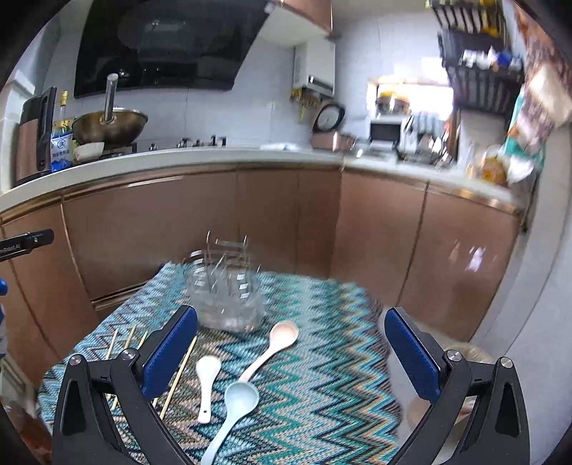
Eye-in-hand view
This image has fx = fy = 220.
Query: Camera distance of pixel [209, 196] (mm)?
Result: I'd estimate 639 millimetres.
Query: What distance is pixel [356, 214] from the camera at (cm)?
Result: That's 106.6 centimetres.
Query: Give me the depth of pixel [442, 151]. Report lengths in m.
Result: 0.962 metres, roughly.
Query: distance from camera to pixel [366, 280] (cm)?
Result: 110.5 centimetres from the camera.
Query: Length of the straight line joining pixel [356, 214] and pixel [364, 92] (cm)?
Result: It comes to 106.2 centimetres.
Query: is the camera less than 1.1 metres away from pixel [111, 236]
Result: yes
